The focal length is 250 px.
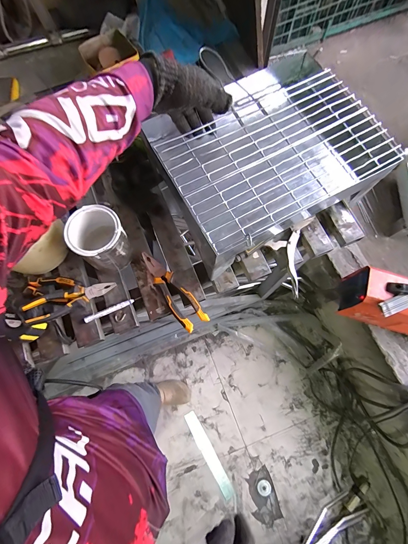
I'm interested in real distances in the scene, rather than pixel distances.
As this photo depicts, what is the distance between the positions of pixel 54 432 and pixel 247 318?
1.149 metres

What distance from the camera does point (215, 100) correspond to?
0.399m

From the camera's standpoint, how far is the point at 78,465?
253 mm

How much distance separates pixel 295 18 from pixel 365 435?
2080 mm

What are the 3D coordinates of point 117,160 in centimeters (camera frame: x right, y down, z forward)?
(-21.0, -27.0, 62.5)

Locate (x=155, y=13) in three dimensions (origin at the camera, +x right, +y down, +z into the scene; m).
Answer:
(-0.129, -0.680, 0.695)

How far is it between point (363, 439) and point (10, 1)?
2007 millimetres

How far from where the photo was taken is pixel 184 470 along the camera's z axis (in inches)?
45.26

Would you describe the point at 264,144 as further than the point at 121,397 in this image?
No

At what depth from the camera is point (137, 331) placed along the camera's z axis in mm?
1170

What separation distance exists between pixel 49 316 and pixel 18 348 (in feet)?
0.337

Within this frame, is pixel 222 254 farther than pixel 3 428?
Yes

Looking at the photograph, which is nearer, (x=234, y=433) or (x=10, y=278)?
(x=10, y=278)

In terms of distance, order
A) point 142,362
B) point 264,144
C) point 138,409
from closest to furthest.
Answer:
point 264,144 → point 138,409 → point 142,362

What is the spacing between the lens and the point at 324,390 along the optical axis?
1.246m

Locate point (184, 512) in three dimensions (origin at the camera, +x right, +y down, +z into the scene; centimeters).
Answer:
(-8.7, 107.3, 109.3)

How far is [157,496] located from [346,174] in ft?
2.073

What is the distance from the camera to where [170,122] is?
50.9cm

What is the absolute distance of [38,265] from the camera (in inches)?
20.37

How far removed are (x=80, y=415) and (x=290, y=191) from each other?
18.57 inches

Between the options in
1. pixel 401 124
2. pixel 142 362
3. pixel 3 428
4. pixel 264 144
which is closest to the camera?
pixel 3 428

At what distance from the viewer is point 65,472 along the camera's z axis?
23.3cm

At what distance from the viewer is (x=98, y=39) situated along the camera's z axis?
638 millimetres
